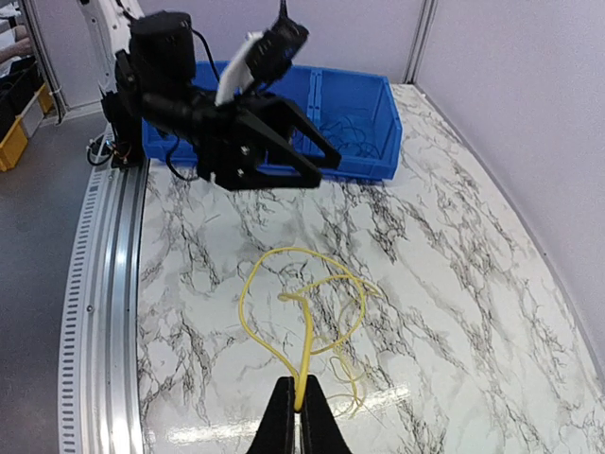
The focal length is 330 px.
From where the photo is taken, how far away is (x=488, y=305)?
0.438 metres

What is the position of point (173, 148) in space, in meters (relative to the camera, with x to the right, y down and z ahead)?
(-0.214, -0.135, 0.539)

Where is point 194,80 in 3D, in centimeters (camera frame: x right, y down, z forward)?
(-22.4, -32.1, 65.8)

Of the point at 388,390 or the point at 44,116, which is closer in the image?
the point at 388,390

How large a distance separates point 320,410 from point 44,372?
1.552ft

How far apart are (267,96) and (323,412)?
287 mm

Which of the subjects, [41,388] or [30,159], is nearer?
[41,388]

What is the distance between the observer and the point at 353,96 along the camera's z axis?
2.207ft

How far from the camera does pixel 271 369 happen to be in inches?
14.78

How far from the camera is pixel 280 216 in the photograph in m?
0.525

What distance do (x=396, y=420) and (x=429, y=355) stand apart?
0.101m

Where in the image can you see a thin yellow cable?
(308, 337)

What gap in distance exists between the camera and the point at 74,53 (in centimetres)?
61.6

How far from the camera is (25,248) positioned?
45.2cm

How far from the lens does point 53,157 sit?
60.0 centimetres

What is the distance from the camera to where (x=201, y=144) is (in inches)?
10.04

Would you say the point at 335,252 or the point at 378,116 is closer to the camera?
the point at 335,252

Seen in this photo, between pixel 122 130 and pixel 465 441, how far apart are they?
0.781 m
